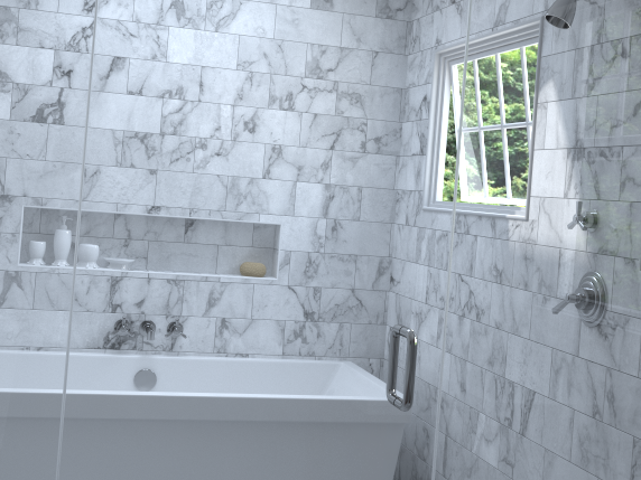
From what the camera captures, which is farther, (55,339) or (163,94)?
(163,94)

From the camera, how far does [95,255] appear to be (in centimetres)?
609

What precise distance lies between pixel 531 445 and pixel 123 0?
399 centimetres

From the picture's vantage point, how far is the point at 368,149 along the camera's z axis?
680 centimetres

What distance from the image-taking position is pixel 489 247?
5861mm

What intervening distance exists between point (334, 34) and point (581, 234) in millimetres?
2491

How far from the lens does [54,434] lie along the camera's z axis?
16.4ft

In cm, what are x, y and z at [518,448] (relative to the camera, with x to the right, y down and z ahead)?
(102, 108, 521)

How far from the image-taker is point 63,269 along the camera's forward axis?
19.8 ft

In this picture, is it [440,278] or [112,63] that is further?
[112,63]

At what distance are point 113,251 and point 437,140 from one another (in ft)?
7.36

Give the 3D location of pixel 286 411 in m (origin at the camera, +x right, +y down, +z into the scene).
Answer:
(-0.18, 0.89, 5.24)

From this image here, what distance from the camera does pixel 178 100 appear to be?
6582mm

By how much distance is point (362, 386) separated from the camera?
5.84m

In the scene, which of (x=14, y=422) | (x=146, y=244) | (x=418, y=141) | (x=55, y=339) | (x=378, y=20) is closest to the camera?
(x=14, y=422)

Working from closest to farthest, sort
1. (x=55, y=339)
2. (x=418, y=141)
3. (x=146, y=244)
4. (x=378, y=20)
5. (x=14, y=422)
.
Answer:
(x=14, y=422)
(x=55, y=339)
(x=146, y=244)
(x=418, y=141)
(x=378, y=20)

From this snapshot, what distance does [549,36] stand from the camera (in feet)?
20.6

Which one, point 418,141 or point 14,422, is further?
point 418,141

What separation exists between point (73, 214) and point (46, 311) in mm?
678

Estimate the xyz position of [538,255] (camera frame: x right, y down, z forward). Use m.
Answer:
(1.23, 0.09, 5.62)

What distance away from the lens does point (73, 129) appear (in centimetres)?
637

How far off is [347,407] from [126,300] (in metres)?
1.55

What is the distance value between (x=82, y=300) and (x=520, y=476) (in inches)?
107
